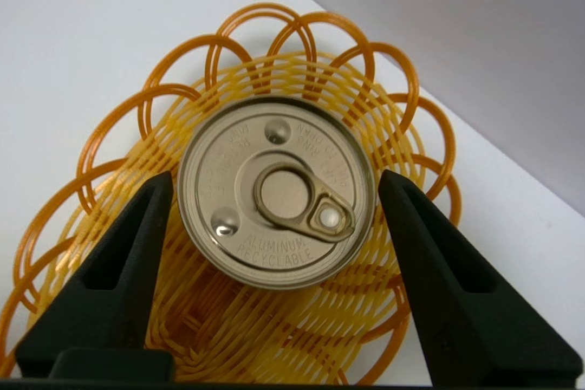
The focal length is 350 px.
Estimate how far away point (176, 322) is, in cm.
14.7
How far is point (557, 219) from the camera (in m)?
0.194
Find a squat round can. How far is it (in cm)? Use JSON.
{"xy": [269, 234], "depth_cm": 11.1}
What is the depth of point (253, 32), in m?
0.203
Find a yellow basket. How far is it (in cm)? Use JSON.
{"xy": [242, 333], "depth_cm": 14.2}
